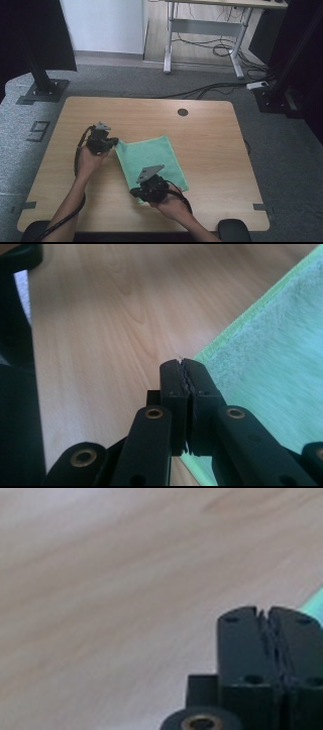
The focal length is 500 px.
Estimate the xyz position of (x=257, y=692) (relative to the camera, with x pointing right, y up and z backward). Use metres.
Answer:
(0.016, -0.014, -0.081)

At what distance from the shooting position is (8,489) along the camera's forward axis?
0.204 m

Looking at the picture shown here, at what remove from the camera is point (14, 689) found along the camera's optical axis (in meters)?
0.158

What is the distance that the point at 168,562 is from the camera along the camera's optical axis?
183 millimetres

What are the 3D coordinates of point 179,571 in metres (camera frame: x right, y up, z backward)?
(0.007, 0.013, -0.181)

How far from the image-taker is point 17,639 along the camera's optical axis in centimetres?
16.8

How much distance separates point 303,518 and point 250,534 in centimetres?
2.3

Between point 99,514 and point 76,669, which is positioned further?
point 99,514

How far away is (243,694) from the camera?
0.081m

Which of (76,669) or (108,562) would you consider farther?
(108,562)

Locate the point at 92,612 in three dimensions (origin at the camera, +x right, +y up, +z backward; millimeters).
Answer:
(-22, -2, -172)

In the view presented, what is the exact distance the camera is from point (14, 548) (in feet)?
0.617

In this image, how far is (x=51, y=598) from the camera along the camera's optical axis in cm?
17.6

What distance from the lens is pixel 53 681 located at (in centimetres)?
15.9

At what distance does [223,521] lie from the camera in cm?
19.4

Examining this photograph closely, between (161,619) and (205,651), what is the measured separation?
1.9 centimetres

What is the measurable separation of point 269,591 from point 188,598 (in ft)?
0.094

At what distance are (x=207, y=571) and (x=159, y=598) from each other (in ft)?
0.068

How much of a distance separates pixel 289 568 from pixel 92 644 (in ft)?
0.247

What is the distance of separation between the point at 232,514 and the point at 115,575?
0.173 feet
